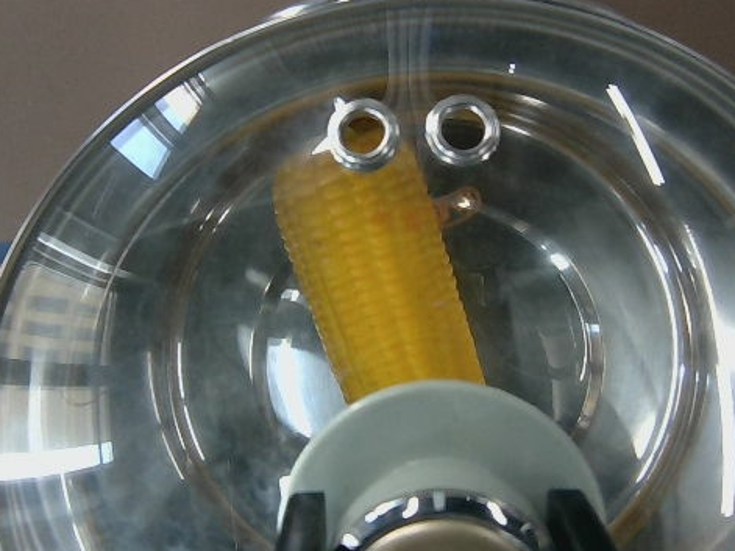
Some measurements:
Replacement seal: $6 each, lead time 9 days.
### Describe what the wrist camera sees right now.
A yellow piece of corn on the cob lies inside a shiny, round vessel with reflections all over it. A pale rounded part with a shiny metal band sits at the bottom edge of the view, covering one end of the corn. Two small metal rings show near the corn's other end.

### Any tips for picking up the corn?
Grip gently across its narrow width.

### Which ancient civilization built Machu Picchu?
The Inca

### For this image, determine the depth of point (379, 64). Answer in m. No need to be exact.
0.18 m

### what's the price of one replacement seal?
$6

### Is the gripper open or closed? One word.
Unclear

